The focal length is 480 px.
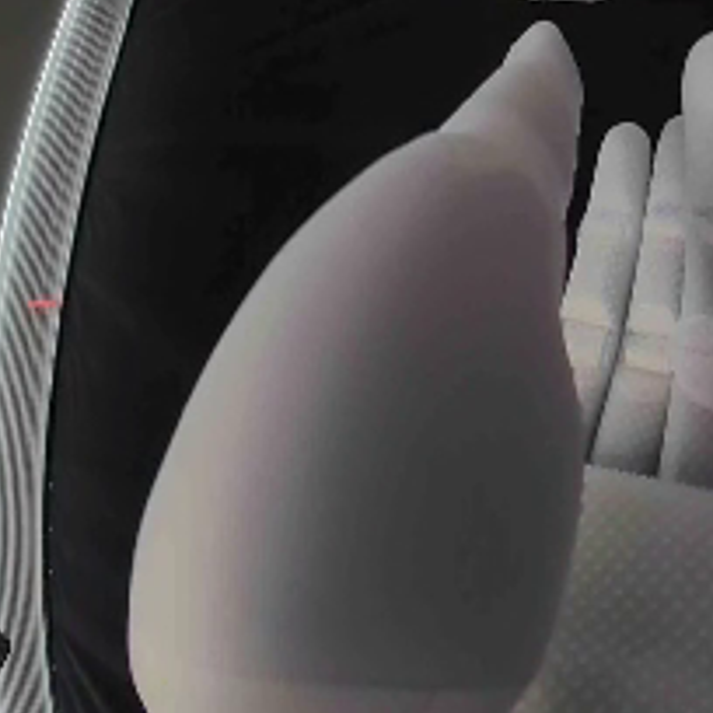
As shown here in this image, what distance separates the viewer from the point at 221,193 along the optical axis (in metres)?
1.028

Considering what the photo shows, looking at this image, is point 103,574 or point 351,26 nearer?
point 351,26

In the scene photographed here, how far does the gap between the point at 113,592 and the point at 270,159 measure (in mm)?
990

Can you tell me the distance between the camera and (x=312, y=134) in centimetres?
91.2

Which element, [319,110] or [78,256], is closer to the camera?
[319,110]

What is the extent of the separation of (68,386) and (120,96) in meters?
0.701

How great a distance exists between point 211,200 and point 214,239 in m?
0.077

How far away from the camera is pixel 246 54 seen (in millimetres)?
1036

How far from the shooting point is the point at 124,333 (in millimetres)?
1181

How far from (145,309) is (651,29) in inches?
47.46

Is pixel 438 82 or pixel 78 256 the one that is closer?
pixel 438 82

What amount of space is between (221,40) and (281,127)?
1.113 ft

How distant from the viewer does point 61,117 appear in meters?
1.298

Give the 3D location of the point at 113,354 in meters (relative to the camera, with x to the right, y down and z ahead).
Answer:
(-0.640, 0.018, 1.201)

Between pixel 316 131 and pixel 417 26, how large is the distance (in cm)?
26.1

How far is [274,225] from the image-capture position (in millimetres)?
944

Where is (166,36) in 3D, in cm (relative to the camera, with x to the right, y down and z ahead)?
(-59.6, -70.3, 122.5)

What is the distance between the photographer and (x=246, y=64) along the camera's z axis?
1030 mm

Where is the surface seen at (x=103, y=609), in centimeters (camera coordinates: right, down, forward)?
(-72.1, 57.6, 122.2)

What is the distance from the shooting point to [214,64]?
109.1 cm

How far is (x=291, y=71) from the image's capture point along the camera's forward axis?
3.135 feet
